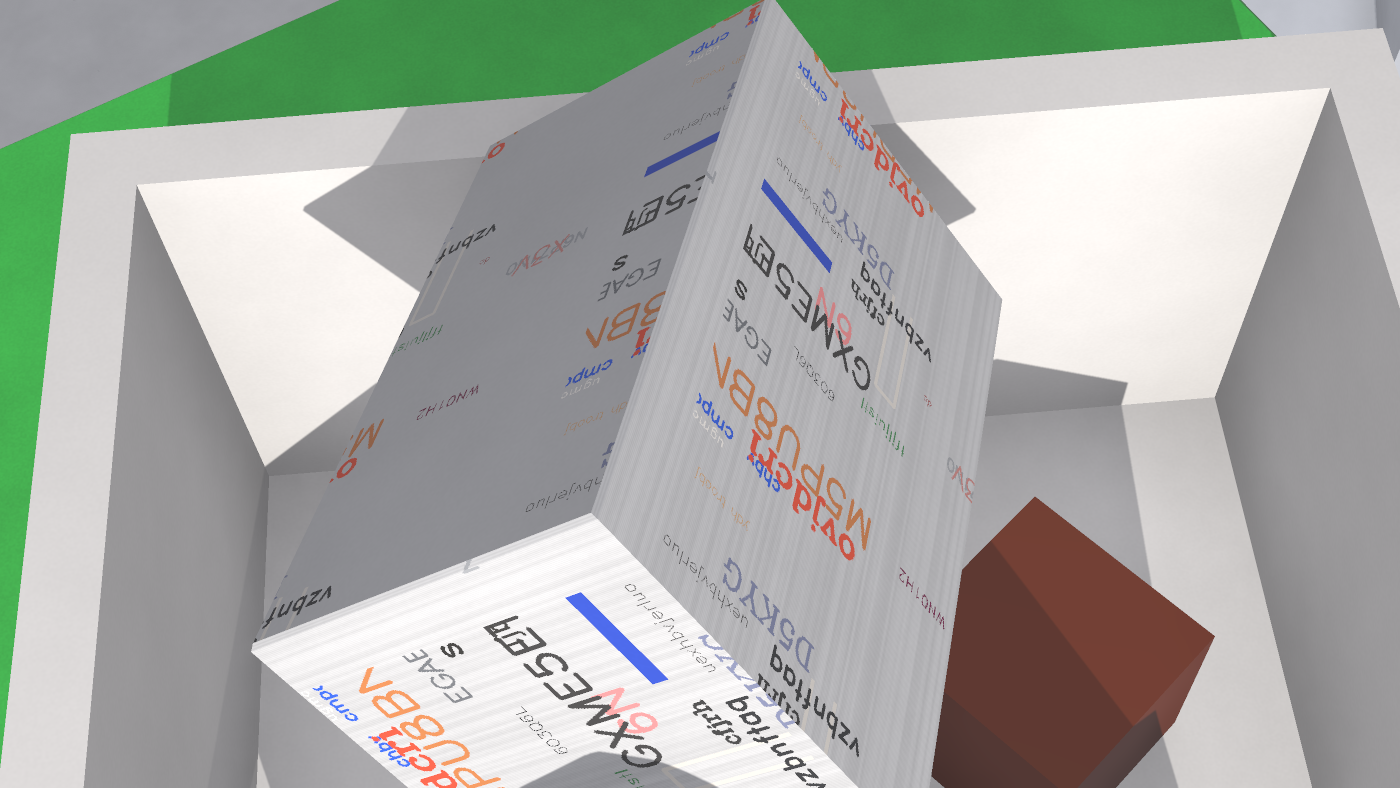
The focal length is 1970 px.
Between point (x=885, y=285) and the block at pixel (x=1059, y=663), the greater distance from the camera belongs to the block at pixel (x=1059, y=663).
The z-distance from the camera to point (x=852, y=753) is 28.6 cm.
The range from the camera to point (x=4, y=331) is 50.9 cm.
Point (x=1153, y=144) has a depth from the camera of 39.4 cm.
Depth comparison of point (x=79, y=102) and point (x=1186, y=171): the farther is point (x=79, y=102).
In camera coordinates, point (x=766, y=773) has a depth of 28.6 cm.
